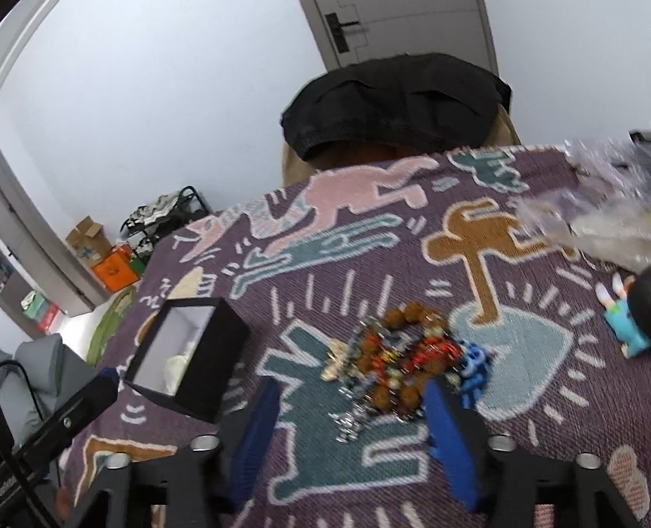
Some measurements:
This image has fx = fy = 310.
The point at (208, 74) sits 55.8 inches from the camera.
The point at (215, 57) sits 53.2 inches from the camera.
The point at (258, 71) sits 56.0 inches from the camera.
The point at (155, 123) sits 62.5 inches from the camera.
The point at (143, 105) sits 58.9 inches from the camera.
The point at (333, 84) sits 24.5 inches from the camera.
